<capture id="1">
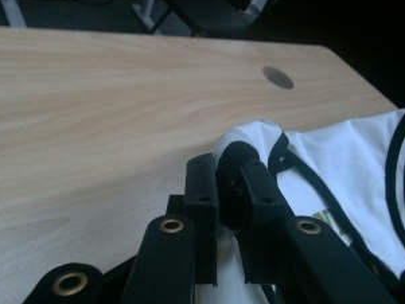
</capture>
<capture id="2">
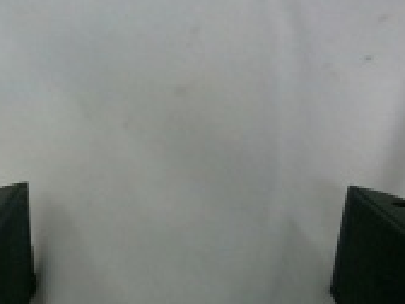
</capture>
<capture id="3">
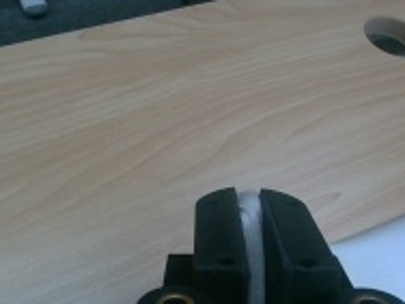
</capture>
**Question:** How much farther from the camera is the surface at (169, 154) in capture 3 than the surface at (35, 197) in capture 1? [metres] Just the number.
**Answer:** 0.115

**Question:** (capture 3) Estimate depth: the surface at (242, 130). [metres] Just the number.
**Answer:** 0.301

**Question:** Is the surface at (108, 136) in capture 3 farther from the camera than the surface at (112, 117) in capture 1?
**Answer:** Yes.

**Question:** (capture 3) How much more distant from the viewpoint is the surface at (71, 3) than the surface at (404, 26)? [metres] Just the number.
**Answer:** 1.101

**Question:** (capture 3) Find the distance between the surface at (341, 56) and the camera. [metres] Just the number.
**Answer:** 0.360

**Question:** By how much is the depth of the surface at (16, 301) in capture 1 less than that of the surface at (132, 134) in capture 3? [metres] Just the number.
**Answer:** 0.155

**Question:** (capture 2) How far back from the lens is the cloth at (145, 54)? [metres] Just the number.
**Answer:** 0.136

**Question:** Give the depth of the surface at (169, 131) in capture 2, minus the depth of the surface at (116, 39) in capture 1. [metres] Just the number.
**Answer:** -0.187

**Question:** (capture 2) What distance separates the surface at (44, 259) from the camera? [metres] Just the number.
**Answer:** 0.093

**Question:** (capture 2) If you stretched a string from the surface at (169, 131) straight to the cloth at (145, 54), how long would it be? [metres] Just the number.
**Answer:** 0.024

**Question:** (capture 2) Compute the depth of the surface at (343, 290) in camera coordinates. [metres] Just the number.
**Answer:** 0.092

